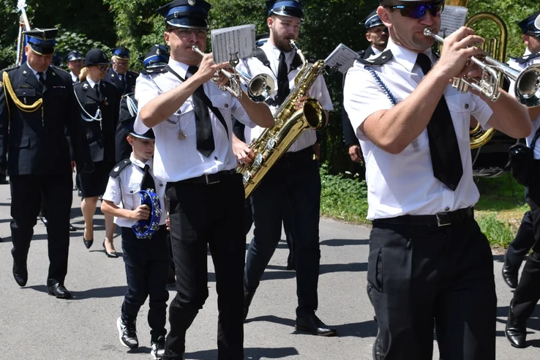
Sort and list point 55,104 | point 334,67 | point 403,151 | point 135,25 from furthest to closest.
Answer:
point 135,25
point 55,104
point 334,67
point 403,151

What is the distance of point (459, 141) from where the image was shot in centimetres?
371

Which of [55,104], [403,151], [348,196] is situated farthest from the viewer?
[348,196]

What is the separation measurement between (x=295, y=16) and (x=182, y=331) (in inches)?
107

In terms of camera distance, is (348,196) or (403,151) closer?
(403,151)

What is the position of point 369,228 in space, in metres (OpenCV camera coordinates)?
(1.18, 0.58, 11.62)

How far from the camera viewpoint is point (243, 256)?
532 cm

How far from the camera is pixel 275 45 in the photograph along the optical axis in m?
7.22

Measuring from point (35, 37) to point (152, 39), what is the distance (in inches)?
442

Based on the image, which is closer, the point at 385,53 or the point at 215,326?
the point at 385,53

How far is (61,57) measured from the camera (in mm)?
22845

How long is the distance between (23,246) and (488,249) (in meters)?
5.77

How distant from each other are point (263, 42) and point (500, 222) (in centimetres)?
390

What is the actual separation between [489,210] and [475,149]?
22.6 feet

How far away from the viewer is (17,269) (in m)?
8.65

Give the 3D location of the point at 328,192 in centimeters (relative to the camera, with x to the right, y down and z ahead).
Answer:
(83, 17, 1397)

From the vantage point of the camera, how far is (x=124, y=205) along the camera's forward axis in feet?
22.4

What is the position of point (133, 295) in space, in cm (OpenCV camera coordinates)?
(-91, 77, 650)

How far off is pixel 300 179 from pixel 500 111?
10.7 feet

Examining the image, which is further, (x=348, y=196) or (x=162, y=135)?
(x=348, y=196)

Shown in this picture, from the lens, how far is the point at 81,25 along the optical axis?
25.6 m

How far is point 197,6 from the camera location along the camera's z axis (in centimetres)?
523

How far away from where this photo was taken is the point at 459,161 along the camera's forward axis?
365 centimetres
